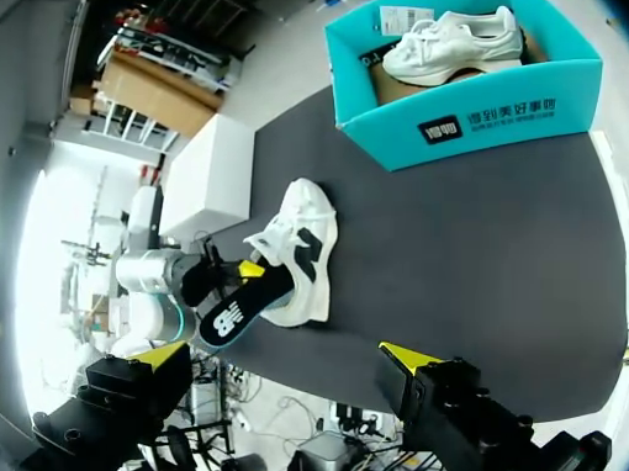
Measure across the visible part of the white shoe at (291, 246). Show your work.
True size ≈ 25.3 cm
Edge pixels: (285, 193), (302, 323)
Size in the image = √((302 - 285)² + (323 - 193)²) = 131 px
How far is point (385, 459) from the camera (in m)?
0.83
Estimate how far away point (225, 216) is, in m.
0.68
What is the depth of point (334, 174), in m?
0.51
